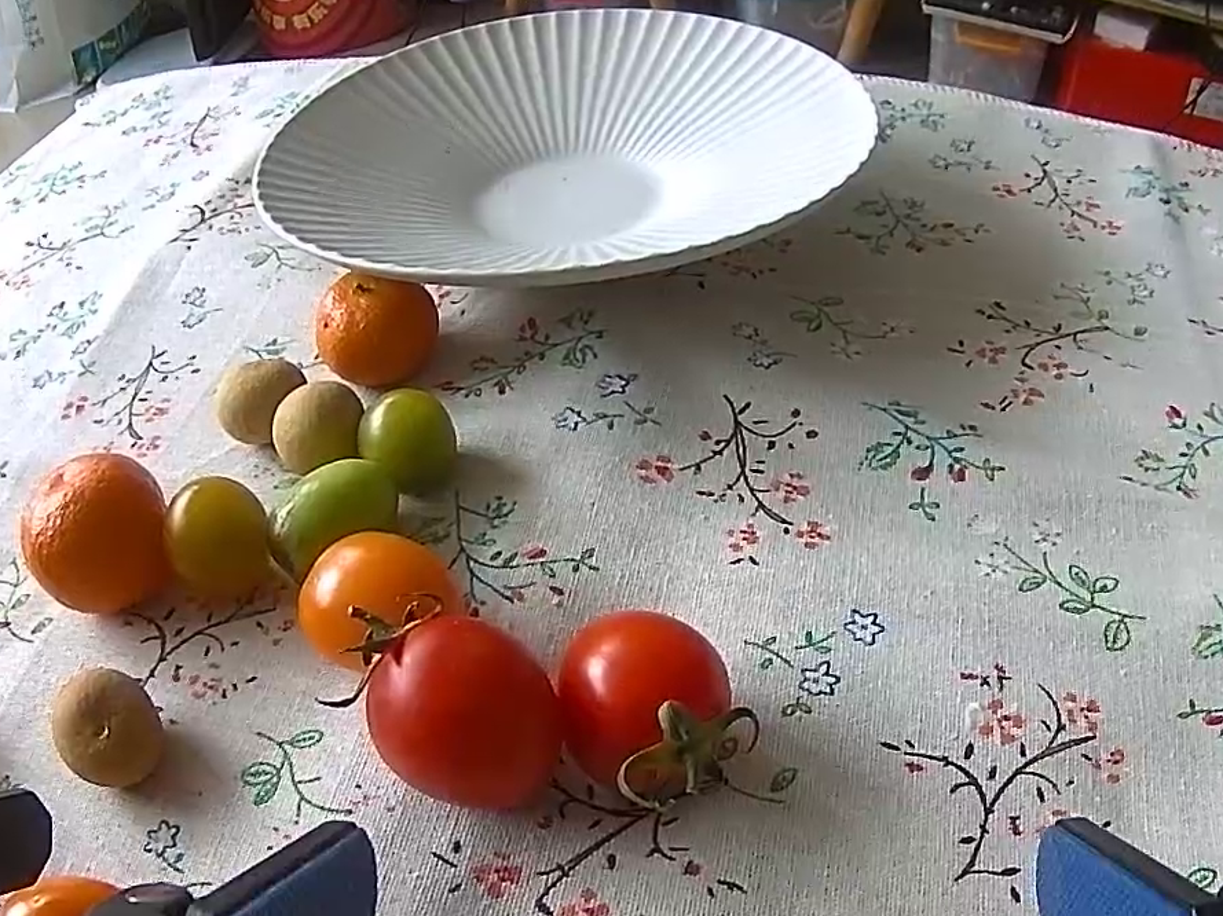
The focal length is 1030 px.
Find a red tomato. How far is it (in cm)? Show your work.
Pixel: (457, 702)
Opposite edges: (371, 672), (558, 752)
Apparent size = √((558 − 371)² + (752 − 672)²) = 203 px
Actual size ≈ 3.9 cm
Distance from the camera = focal length × actual size / apparent size = 1030 × 3.9 / 203 = 19.8 cm
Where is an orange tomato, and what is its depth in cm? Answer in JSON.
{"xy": [373, 571], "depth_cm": 21.2}
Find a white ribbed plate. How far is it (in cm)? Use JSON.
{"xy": [572, 143], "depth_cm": 36.6}
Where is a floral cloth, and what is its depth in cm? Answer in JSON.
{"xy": [1168, 491], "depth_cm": 27.0}
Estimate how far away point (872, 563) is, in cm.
25.0
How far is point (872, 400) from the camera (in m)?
0.285
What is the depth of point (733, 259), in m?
0.334
